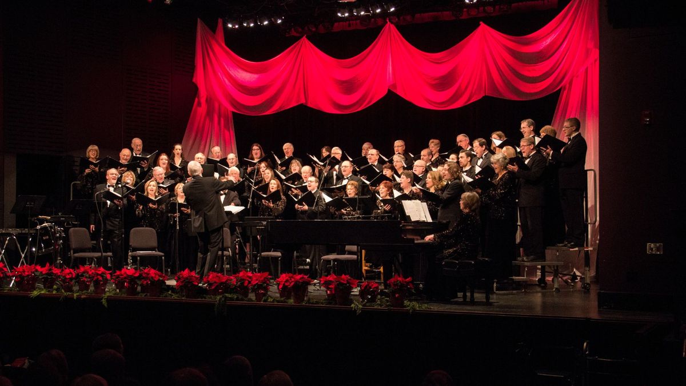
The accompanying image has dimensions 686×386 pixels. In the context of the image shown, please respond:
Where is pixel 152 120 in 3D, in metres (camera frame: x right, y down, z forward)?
(-3.41, -1.30, 12.60)

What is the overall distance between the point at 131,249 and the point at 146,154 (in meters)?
2.51

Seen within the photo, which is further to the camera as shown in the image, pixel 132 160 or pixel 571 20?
pixel 132 160

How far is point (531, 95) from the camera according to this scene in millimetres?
9414

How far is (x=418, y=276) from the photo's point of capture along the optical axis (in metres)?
8.10

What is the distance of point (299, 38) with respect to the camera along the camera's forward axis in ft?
43.5

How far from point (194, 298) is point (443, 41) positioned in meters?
7.04

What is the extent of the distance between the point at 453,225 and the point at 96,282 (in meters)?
3.76

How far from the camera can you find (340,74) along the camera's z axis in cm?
1085

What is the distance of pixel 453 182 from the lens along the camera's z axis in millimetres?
7645

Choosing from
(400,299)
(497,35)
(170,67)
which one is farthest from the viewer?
(170,67)

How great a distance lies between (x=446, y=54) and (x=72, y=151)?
6270 mm

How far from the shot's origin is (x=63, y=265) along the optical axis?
917cm

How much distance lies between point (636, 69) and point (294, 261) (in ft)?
17.1

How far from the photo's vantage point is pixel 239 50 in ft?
44.1

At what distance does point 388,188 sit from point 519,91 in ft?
8.30

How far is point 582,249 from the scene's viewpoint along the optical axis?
8.15m

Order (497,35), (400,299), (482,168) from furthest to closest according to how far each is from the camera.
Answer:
(497,35) > (482,168) > (400,299)

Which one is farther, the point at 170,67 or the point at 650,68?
the point at 170,67

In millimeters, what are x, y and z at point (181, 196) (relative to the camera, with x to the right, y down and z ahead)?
(-2253, 48, 9820)

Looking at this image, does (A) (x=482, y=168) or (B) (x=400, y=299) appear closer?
(B) (x=400, y=299)

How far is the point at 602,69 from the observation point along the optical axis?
6.63 m

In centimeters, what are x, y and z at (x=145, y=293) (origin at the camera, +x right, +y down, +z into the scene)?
(-198, 100, 705)
